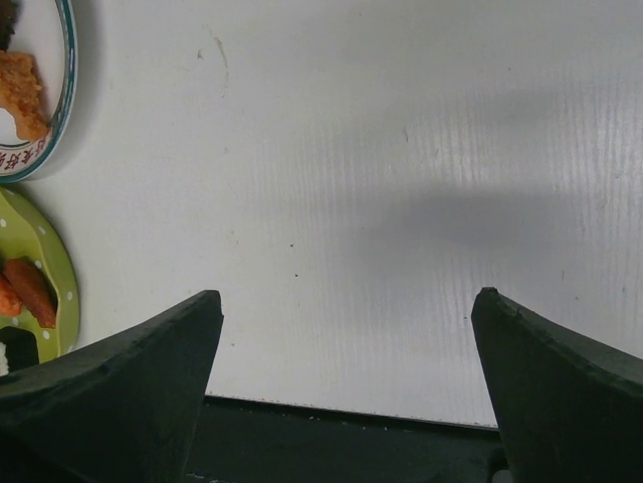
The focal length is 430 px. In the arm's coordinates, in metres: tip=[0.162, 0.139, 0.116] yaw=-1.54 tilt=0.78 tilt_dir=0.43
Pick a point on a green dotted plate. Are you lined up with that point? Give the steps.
Green dotted plate: at (3, 226)
Where the gripper would land, going straight down: (415, 246)
Error right in the picture ~ -0.341 m
Error up in the picture ~ -0.004 m
Picture right, in the arm's axes = (cos(yaw), sin(yaw)) = (cos(-1.54), sin(-1.54)) = (0.031, -1.000)
Picture up, in the arm's axes = (-sin(yaw), cos(yaw)) = (1.000, 0.031)
Move = error right * picture right + error up * picture up = -0.341 * (0.031, -1.000) + (-0.004) * (1.000, 0.031) = (-0.015, 0.341) m
Target = tip + move = (0.162, 0.139) + (-0.015, 0.341) = (0.147, 0.480) m
Distance to move = sqrt((-0.015)**2 + 0.341**2) = 0.341 m
Lined up (within 0.02 m)? 0.341 >= 0.02, so no
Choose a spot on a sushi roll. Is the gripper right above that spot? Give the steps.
Sushi roll: at (5, 347)
Where the gripper would land, going straight down: (415, 246)
Error right in the picture ~ -0.323 m
Error up in the picture ~ -0.098 m
Picture right, in the arm's axes = (cos(yaw), sin(yaw)) = (cos(-1.54), sin(-1.54)) = (0.031, -1.000)
Picture up, in the arm's axes = (-sin(yaw), cos(yaw)) = (1.000, 0.031)
Move = error right * picture right + error up * picture up = -0.323 * (0.031, -1.000) + (-0.098) * (1.000, 0.031) = (-0.108, 0.320) m
Target = tip + move = (0.162, 0.139) + (-0.108, 0.320) = (0.054, 0.459) m
Distance to move = sqrt((-0.108)**2 + 0.320**2) = 0.338 m
Lined up (within 0.02 m)? 0.338 >= 0.02, so no
